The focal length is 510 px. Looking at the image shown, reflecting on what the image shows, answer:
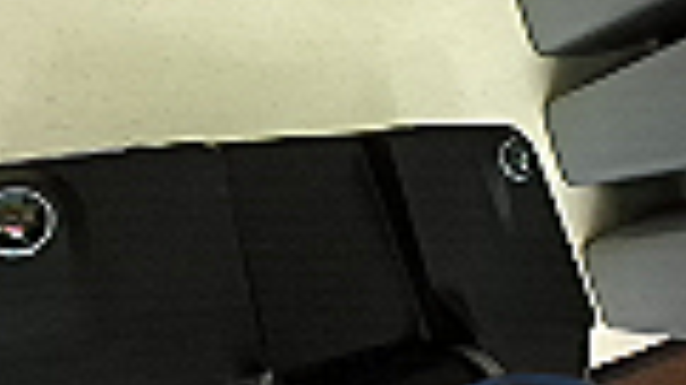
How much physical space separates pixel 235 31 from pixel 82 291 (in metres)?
0.559

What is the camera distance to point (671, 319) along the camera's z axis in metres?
0.967

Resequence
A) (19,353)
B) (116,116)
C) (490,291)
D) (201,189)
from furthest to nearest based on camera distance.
(116,116)
(490,291)
(201,189)
(19,353)

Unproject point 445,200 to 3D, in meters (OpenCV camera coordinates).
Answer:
(0.117, 0.010, 0.590)

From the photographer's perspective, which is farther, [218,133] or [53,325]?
[218,133]

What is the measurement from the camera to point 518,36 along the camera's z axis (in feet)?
3.820

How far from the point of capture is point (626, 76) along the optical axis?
958 mm

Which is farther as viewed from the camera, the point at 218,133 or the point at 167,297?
the point at 218,133

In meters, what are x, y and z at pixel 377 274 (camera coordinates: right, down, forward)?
(0.037, 0.089, 0.560)

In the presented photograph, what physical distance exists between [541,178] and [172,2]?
2.044 ft

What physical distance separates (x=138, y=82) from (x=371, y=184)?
408 millimetres

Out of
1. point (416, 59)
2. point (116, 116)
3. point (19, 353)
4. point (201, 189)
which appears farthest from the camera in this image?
point (416, 59)

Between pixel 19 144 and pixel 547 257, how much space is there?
27.43 inches

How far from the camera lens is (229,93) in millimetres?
832

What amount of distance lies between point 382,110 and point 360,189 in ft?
1.294

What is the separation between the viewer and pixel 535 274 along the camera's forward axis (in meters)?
0.618

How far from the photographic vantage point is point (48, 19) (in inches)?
28.80

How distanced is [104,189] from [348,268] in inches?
9.86

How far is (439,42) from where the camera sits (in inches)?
41.44

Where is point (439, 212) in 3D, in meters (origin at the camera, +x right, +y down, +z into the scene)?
(0.109, 0.022, 0.581)

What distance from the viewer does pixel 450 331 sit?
540 millimetres

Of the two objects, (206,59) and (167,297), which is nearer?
(167,297)

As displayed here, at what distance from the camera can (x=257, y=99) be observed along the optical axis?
852 millimetres
